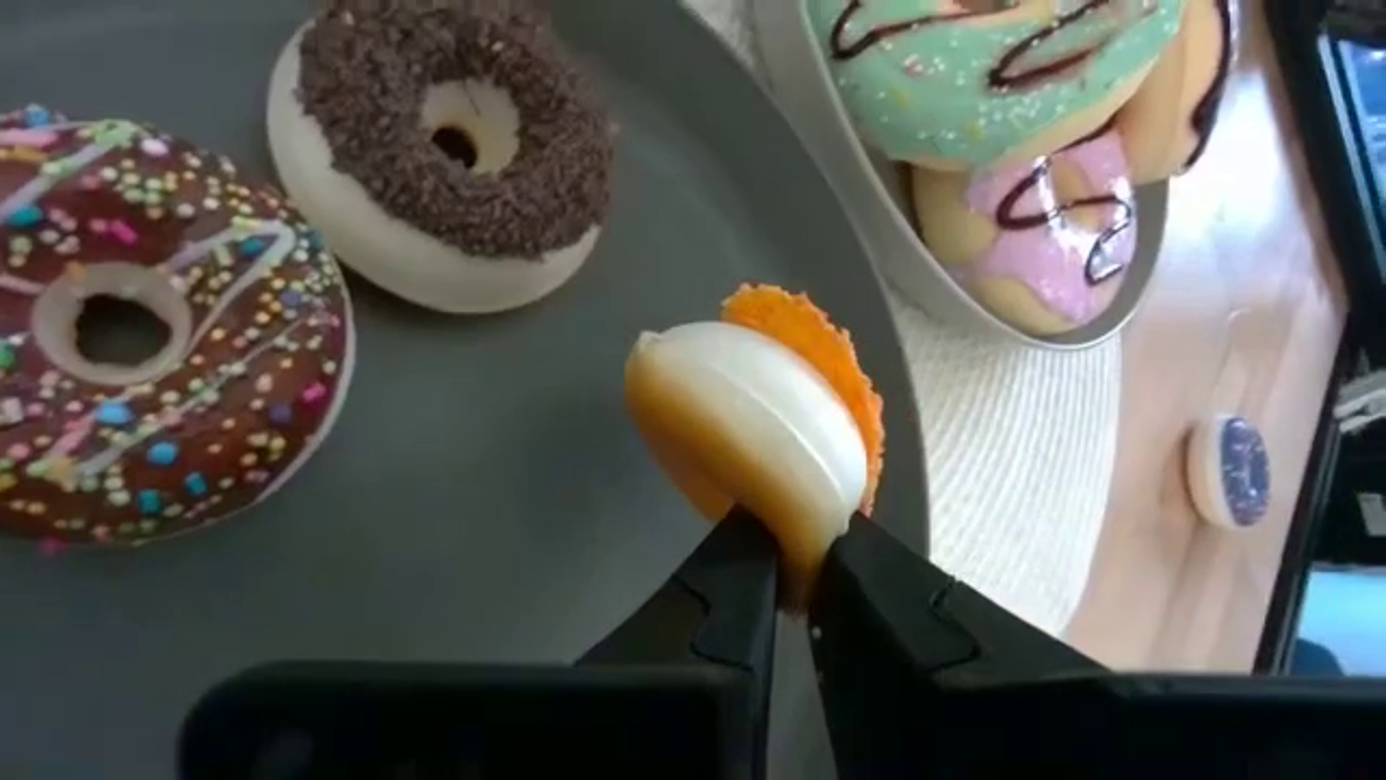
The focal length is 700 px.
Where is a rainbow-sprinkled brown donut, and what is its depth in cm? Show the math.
Position in the image: (131, 326)
Opposite edges: (176, 139), (176, 531)
Apparent size = 531 - 139 = 392 px
Actual size ≈ 4.6 cm
Depth = focal length × actual size / apparent size = 700 × 4.6 / 392 = 8.2 cm
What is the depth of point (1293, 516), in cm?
40.8
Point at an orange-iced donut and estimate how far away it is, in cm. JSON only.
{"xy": [763, 430], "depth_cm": 9.3}
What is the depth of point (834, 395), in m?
0.10
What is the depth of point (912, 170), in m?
0.19
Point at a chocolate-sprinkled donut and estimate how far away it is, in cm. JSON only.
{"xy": [453, 148], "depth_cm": 11.4}
